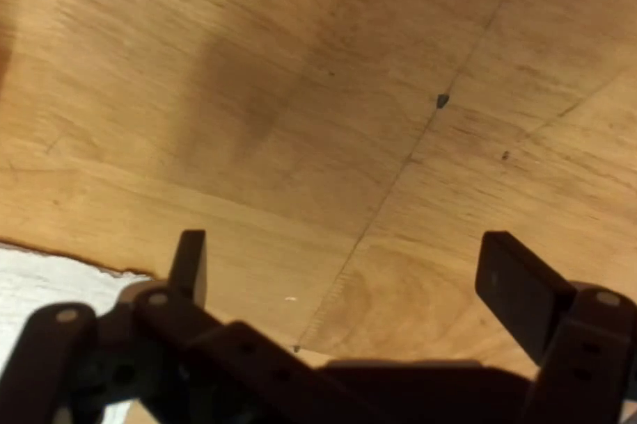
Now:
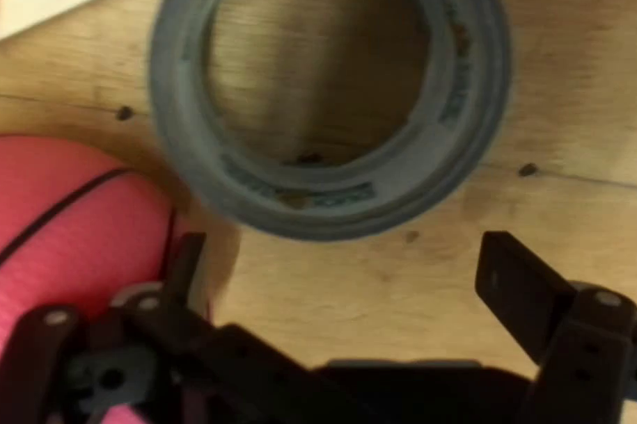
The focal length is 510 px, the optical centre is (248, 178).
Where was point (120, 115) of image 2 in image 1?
out of view
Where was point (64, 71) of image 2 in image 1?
out of view
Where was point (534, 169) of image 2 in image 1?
out of view
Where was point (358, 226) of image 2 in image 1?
out of view
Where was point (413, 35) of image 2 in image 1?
out of view
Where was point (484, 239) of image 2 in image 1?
on the gripper
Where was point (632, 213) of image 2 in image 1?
out of view
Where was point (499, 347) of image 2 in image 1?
out of view
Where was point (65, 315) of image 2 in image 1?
on the gripper
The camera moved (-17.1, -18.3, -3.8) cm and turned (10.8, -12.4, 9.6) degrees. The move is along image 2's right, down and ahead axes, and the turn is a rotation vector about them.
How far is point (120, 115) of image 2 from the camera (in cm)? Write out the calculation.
Same point in image 1: out of view, so can't triangulate
Depth by eye ≈ 18.8 cm
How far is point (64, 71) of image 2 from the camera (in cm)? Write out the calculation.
Same point in image 1: out of view, so can't triangulate
Depth by eye ≈ 18.4 cm
